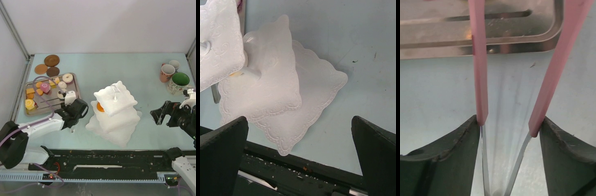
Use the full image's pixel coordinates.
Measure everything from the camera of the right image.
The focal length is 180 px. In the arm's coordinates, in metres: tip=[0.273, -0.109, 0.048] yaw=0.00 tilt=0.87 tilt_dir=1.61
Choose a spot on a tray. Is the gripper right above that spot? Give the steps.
Tray: pixel (420, 45)
Going straight down, the gripper lands at: (512, 114)
Error right in the picture ≈ -0.101 m
Error up in the picture ≈ 0.076 m
Picture right, in the arm's axes = (cos(yaw), sin(yaw)) = (cos(0.00), sin(0.00)) = (1.000, 0.000)
Picture up, in the arm's axes = (-sin(yaw), cos(yaw)) = (0.000, 1.000)
Move = error right × picture right + error up × picture up = -0.101 × (1.000, 0.000) + 0.076 × (0.000, 1.000) = (-0.101, 0.076) m
New position = tip + move = (0.273, -0.109) + (-0.101, 0.076) = (0.172, -0.033) m
Length of the move = √((-0.101)² + 0.076²) = 0.126 m
Lined up (within 0.02 m)? 0.126 ≥ 0.02, so no
